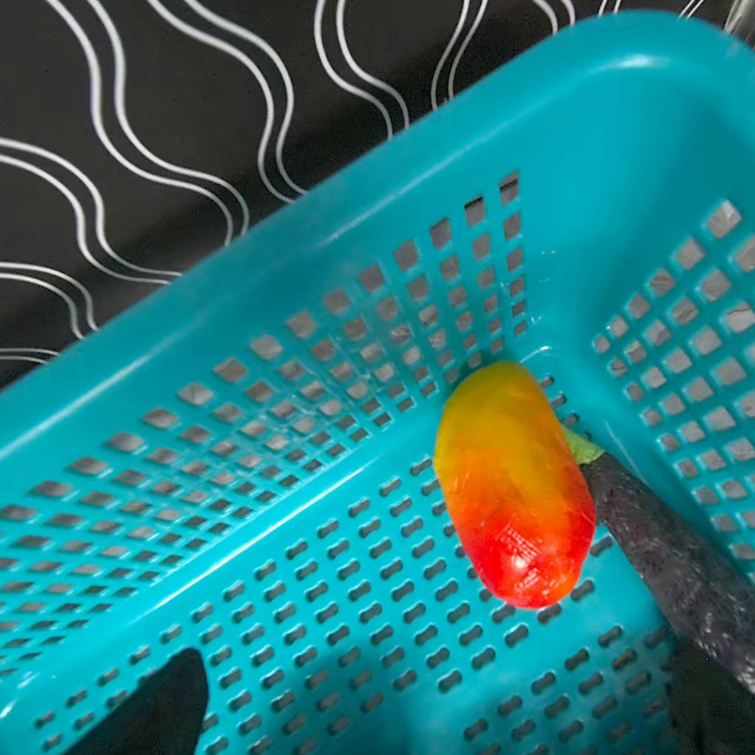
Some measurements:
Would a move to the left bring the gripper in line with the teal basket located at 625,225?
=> no
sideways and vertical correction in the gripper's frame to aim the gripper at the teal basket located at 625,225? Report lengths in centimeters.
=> right by 6cm, then up by 7cm
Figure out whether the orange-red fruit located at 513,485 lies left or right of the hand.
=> right
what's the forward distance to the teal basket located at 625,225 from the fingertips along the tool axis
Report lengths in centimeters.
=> 9cm
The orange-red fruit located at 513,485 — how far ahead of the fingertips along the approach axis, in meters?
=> 0.06m
